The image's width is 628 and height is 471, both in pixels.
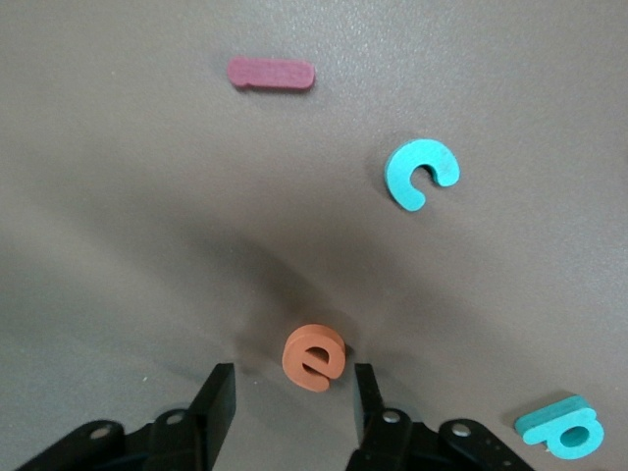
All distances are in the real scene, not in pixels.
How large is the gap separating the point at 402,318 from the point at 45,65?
158 mm

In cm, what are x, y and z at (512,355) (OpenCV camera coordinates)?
(8.1, 4.8, 15.7)

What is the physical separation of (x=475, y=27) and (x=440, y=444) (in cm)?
13.0

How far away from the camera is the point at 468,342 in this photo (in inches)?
6.11

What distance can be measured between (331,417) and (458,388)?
57 mm

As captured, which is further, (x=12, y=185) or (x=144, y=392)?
(x=144, y=392)

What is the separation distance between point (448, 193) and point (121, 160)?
0.120m

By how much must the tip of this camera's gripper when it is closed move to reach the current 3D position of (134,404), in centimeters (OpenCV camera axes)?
(-7.0, 1.1, 0.2)

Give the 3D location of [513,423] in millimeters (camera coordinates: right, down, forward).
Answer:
(87, 81, 166)

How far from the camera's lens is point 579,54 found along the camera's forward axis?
0.409 feet

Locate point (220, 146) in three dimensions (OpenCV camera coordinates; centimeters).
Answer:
(-3.4, -3.3, 13.5)

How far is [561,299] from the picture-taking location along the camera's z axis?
0.149 meters

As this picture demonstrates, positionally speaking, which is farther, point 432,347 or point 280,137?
point 432,347

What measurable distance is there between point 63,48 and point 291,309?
0.399 ft

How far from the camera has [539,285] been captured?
14.8 centimetres

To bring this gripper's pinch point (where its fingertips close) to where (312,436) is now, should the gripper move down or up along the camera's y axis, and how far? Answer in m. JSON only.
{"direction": "down", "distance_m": 0.026}

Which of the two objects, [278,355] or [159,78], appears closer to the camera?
[159,78]

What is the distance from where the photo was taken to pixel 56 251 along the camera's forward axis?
0.147m

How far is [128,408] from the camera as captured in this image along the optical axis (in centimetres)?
16.7

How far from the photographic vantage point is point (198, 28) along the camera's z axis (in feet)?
0.408

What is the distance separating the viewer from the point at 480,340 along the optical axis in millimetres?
155

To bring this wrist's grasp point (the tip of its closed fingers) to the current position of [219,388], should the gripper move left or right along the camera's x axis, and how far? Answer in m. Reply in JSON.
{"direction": "left", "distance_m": 0.025}

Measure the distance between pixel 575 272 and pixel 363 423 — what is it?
100mm

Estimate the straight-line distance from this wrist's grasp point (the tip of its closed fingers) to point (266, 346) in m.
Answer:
0.022

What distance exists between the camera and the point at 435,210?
140mm
